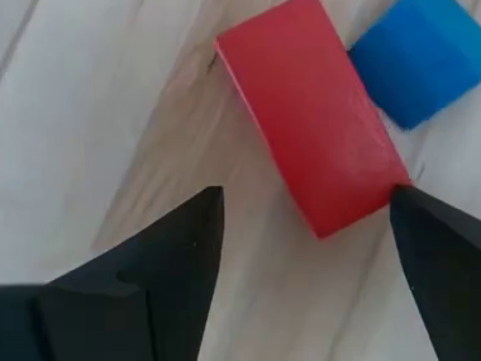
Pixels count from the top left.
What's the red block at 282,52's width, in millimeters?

28 mm.

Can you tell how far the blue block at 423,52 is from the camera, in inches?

4.3 in.

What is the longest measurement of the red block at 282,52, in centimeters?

5.8 cm.

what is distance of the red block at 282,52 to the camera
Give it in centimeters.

10.5 cm.

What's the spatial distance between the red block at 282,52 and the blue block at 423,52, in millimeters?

37 mm.

